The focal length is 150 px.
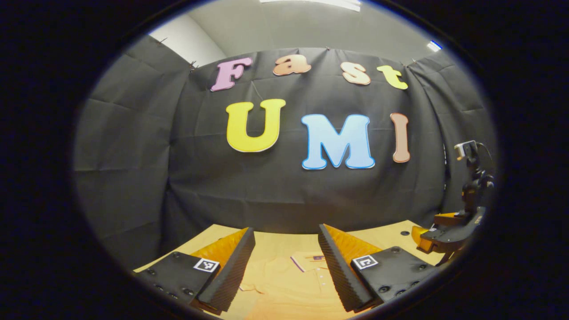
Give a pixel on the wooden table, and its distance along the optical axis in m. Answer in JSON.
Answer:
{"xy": [275, 242], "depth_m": 0.559}

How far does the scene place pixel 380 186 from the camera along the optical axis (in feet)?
2.117

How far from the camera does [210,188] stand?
74.7 centimetres

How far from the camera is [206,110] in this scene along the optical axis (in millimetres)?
780

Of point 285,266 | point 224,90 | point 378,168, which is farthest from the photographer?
point 224,90

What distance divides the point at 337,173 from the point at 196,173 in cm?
80.7

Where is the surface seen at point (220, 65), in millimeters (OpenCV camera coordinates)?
(-522, -911, 807)

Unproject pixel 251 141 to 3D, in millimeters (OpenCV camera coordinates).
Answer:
(-174, -135, 733)

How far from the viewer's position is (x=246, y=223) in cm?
72.2

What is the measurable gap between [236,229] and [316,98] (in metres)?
0.945

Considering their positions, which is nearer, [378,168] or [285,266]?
[285,266]

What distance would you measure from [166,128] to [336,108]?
119.8cm

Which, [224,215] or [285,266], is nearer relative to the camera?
[285,266]

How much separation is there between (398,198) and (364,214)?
0.258 meters

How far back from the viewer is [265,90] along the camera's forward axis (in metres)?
0.739

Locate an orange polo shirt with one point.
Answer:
[285, 284]

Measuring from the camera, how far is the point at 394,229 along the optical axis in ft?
1.702

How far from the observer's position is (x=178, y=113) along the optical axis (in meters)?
0.809

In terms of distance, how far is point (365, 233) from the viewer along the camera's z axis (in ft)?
1.835
